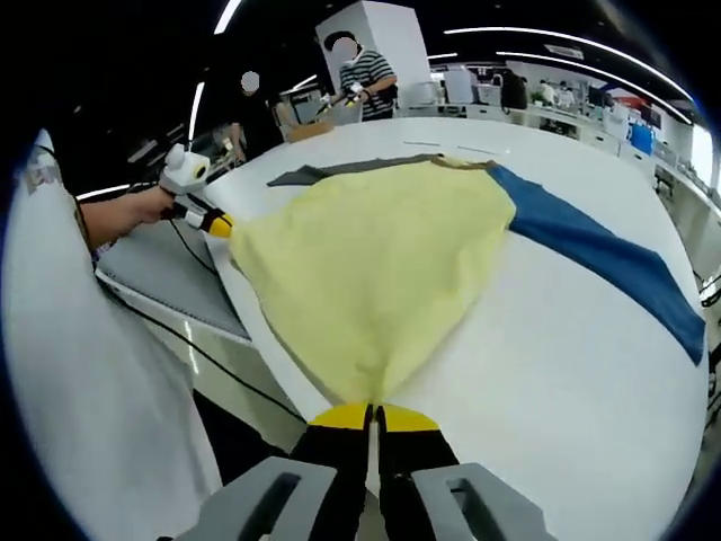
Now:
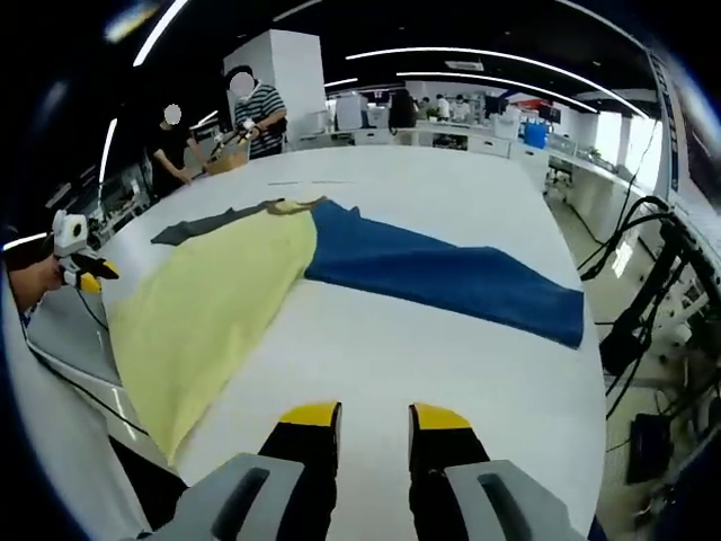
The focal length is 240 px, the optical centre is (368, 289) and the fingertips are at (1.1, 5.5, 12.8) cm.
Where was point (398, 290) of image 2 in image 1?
[598, 267]
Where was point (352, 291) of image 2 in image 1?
[559, 255]
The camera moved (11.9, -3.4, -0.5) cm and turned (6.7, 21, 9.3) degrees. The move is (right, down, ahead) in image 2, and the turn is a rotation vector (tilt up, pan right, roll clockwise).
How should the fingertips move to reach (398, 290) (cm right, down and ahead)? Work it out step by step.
In image 1: (598, 267)
Lens distortion: too large to triangulate
Depth by eye ≈ 21.9 cm
Right of the camera = (x - centre x) × depth / focal length = (398 - 368) × 21.9 / 240 = 2.7 cm
Down from the camera = (y - centre y) × depth / focal length = (290 - 289) × 21.9 / 240 = 0.1 cm
Offset = (right, down, depth) - fingertips = (2.7, 0.1, 21.9) - (1.1, 5.5, 12.8) = (1.6, -5.4, 9.1) cm
Between the fingers? no
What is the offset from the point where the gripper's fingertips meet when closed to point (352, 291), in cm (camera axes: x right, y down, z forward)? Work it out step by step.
In image 1: (559, 255)
Lens distortion: too large to triangulate
Depth by eye ≈ 22.4 cm
Right of the camera = (x - centre x) × depth / focal length = (352 - 368) × 22.4 / 240 = -1.5 cm
Down from the camera = (y - centre y) × depth / focal length = (291 - 289) × 22.4 / 240 = 0.2 cm
Offset = (right, down, depth) - fingertips = (-1.5, 0.2, 22.4) - (1.1, 5.5, 12.8) = (-2.6, -5.3, 9.6) cm
Between the fingers? no
